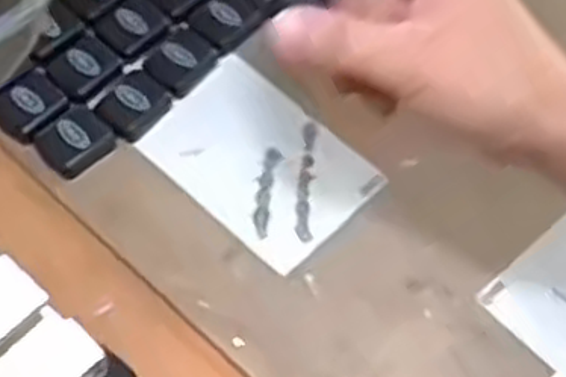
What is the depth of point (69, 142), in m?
0.628
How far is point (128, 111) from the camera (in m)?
0.639
